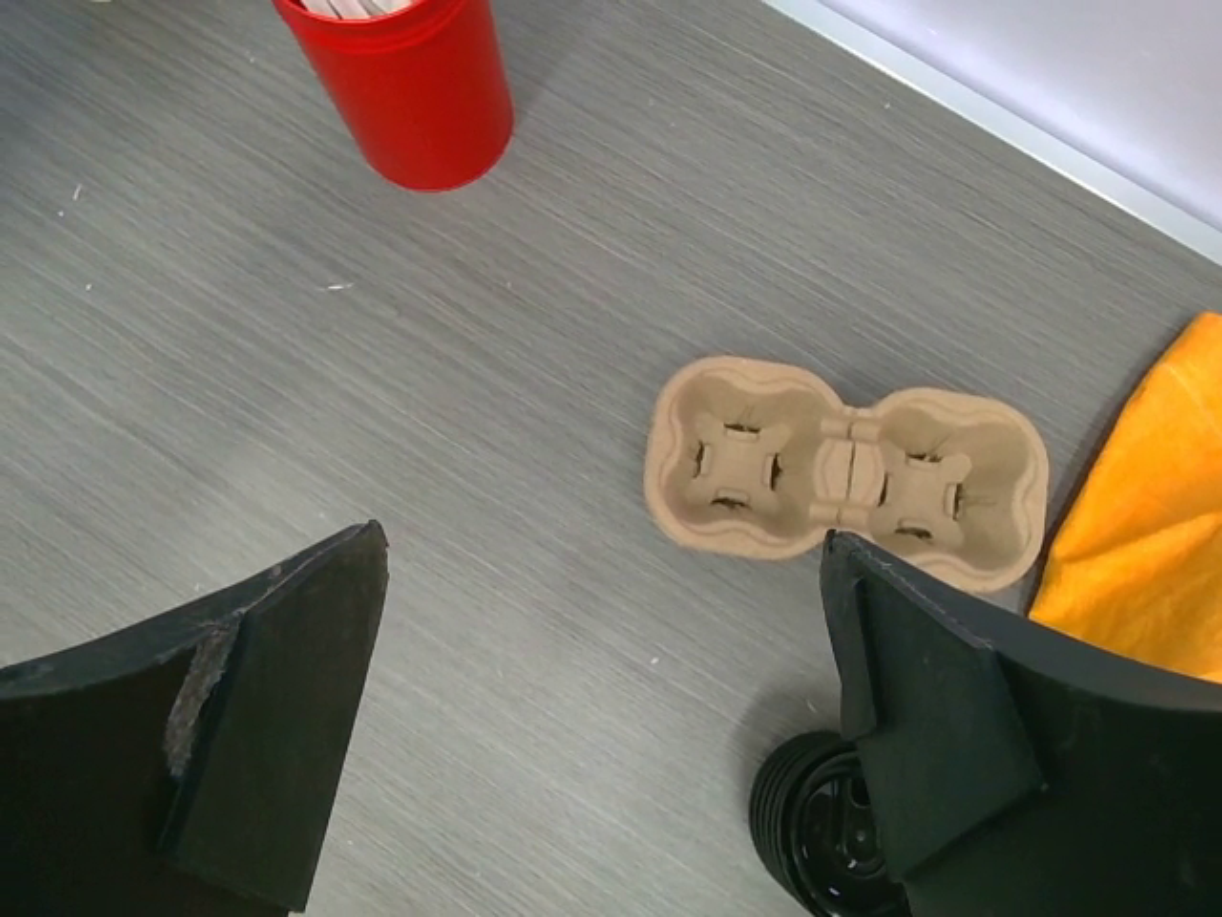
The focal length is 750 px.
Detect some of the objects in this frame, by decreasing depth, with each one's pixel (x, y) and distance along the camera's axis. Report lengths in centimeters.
- orange cloth: [1135, 568], 40.5 cm
- red plastic cup: [421, 90], 39.3 cm
- black round plastic object: [812, 824], 37.0 cm

